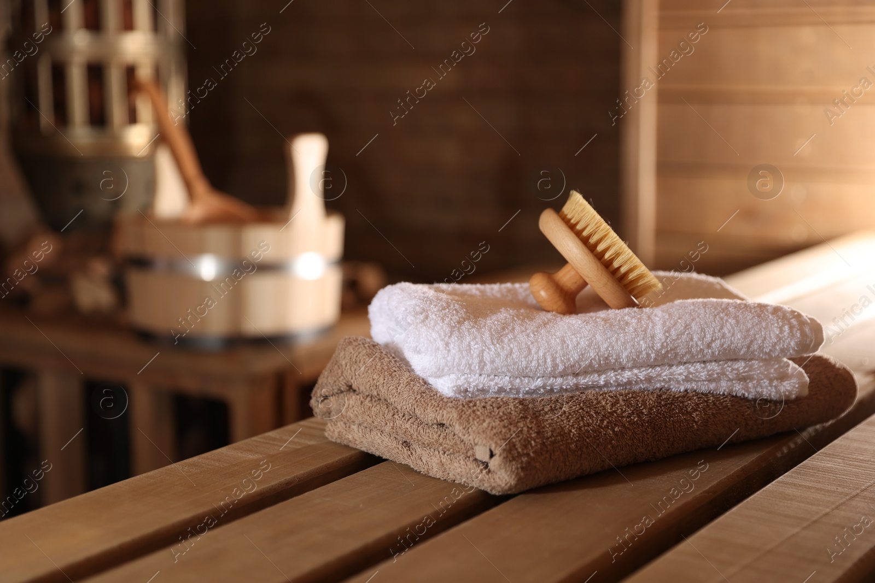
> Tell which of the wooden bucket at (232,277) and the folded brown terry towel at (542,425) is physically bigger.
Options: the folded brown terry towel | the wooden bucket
the folded brown terry towel
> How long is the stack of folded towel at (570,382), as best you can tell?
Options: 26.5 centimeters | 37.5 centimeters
37.5 centimeters
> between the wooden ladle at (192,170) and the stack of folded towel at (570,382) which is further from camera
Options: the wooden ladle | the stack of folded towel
the wooden ladle
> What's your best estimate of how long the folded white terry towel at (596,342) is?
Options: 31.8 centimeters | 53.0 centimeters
31.8 centimeters
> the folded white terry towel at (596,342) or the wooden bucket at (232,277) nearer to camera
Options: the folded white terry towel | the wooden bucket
the folded white terry towel
